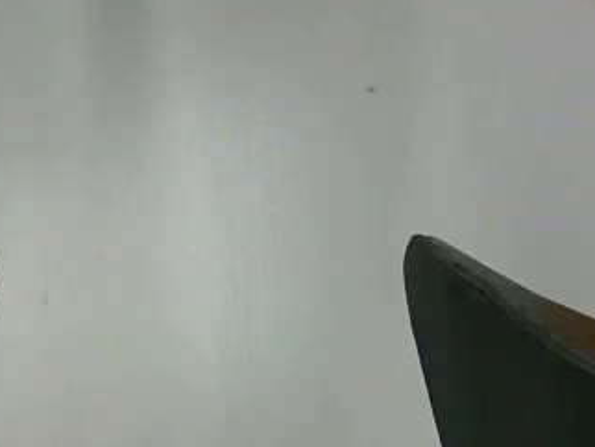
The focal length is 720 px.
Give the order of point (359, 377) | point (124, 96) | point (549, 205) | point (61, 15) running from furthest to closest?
point (549, 205) → point (359, 377) → point (124, 96) → point (61, 15)

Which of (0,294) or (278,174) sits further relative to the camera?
(278,174)

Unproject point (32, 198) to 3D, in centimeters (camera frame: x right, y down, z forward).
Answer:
(-11.8, -1.1, 30.9)

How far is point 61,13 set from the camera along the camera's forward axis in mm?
294

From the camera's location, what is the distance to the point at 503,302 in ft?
0.363

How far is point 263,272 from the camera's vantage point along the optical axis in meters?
0.370

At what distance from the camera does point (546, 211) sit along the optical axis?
0.446 m

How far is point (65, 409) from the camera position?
34.1cm

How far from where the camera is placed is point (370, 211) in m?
0.389

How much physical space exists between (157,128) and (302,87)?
75 millimetres

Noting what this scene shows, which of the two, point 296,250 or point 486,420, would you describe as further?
point 296,250

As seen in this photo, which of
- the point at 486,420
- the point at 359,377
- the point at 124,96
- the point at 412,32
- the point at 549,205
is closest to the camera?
the point at 486,420

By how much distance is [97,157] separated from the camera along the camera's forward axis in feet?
1.040

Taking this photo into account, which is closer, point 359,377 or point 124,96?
point 124,96

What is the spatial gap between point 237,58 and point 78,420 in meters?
0.190

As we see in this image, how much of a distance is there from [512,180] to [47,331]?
0.268 meters

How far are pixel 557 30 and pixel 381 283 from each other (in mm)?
173

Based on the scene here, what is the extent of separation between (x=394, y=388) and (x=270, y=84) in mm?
191

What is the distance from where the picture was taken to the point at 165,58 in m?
0.320

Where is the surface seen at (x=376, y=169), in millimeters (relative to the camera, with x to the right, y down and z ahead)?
(40, -29, 384)

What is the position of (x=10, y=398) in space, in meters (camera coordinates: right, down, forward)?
(-0.133, 0.081, 0.327)

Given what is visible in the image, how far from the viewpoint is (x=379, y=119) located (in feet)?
1.236

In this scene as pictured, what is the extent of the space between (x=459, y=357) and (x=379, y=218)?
10.60 inches
